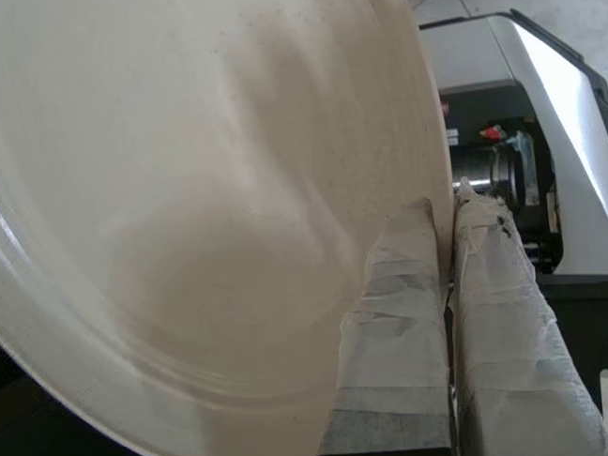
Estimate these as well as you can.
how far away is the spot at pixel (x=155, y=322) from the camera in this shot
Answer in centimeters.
23.5 cm
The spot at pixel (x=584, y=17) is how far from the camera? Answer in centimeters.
95.2 cm
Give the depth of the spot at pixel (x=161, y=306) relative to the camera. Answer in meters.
0.235 m
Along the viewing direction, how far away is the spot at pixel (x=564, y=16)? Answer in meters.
0.966 m
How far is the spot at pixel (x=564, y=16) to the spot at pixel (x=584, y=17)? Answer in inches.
1.3 in
